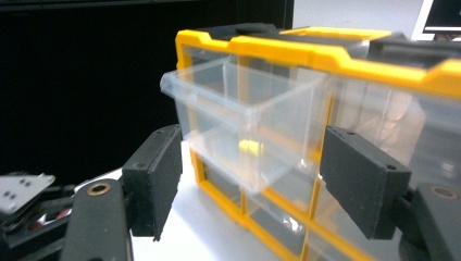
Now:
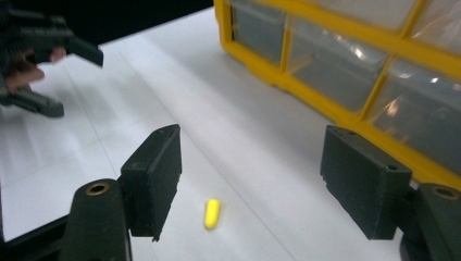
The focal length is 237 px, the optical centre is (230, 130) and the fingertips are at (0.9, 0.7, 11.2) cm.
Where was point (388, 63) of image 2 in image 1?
[306, 234]
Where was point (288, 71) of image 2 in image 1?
[247, 213]
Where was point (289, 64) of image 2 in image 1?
[247, 208]
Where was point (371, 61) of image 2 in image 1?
[296, 229]
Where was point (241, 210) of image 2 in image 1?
out of view
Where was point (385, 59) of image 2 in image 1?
[304, 230]
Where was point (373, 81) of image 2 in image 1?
[301, 243]
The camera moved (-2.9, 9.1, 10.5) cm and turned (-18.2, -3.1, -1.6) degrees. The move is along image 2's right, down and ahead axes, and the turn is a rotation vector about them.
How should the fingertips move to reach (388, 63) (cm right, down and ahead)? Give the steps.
Same point in image 1: (306, 234)
Lens distortion: small
Without the rotation = (306, 234) rotated by (18.2, 3.1, 1.6) degrees = (312, 156)
Shift in y = 156 - 63 = 93 px
Pixels from centre = 156 - 130 = 26 px
Depth = (focal length * move down - pixels from centre * move ahead) / shift = (237 * 9.1 - 26 * 10.5) / 93 = (2156.7 - 273) / 93 = 1883.7 / 93 = 20.3 cm
Right of the camera: about 13.7 cm
Down from the camera: about -5.8 cm
From the fingertips = (right, down, depth) - fingertips = (13.7, -5.8, 20.3) - (0.9, 0.7, 11.2) = (12.8, -6.5, 9.1) cm
Between the fingers? no
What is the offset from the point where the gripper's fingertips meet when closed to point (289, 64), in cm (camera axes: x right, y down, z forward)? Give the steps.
Same point in image 1: (247, 208)
Lens distortion: small
Without the rotation = (247, 208) rotated by (18.2, 3.1, 1.6) degrees = (258, 131)
Shift in y = 131 - 64 = 67 px
Pixels from centre = 131 - 130 = 1 px
Depth = (focal length * move down - pixels from centre * move ahead) / shift = (237 * 9.1 - 1 * 10.5) / 67 = (2156.7 - 10.5) / 67 = 2146.2 / 67 = 32.0 cm
Right of the camera = (x - centre x) * depth / focal length = (289 - 230) * 32.0 / 237 = 8.0 cm
Down from the camera = (y - centre y) * depth / focal length = (64 - 130) * 32.0 / 237 = -8.9 cm
From the fingertips = (right, down, depth) - fingertips = (8.0, -8.9, 32.0) - (0.9, 0.7, 11.2) = (7.1, -9.6, 20.8) cm
Between the fingers? no
